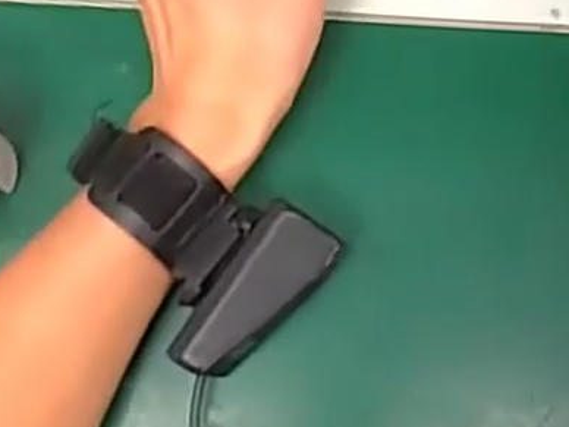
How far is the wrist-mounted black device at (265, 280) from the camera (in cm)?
36.2
